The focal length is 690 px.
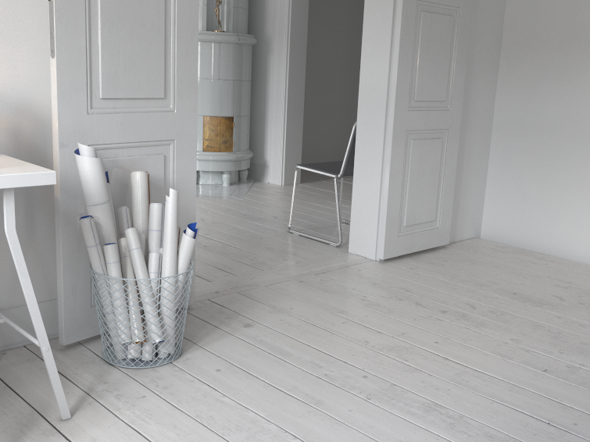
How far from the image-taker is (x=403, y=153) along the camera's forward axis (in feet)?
13.0

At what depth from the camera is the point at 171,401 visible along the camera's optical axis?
90.2 inches

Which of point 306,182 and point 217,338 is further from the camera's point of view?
point 306,182

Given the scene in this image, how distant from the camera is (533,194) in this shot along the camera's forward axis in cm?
450

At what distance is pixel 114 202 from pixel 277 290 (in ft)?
3.48

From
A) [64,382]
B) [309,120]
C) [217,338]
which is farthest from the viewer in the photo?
[309,120]

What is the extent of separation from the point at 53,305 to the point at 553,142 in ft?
10.4

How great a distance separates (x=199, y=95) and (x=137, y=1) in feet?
11.3

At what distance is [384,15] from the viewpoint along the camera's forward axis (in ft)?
12.5

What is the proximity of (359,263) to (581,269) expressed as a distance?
134cm

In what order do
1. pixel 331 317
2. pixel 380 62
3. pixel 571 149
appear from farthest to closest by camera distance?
1. pixel 571 149
2. pixel 380 62
3. pixel 331 317

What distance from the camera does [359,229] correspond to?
415cm

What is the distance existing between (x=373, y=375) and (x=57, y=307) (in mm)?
1264

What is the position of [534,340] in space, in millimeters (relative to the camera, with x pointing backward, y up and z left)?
(-2943, -514, -1035)

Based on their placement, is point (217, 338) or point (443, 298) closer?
point (217, 338)

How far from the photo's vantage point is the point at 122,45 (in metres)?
2.62

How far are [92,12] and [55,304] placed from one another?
112 centimetres

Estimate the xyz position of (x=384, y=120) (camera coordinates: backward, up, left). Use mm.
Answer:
(-3907, 569, -505)

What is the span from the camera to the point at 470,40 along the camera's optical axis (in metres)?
4.31

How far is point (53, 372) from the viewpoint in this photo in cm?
210

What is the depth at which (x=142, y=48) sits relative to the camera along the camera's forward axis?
269cm

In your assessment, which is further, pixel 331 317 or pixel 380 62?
pixel 380 62

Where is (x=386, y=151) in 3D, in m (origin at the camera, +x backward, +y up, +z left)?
(-3.94, 0.40, -0.52)
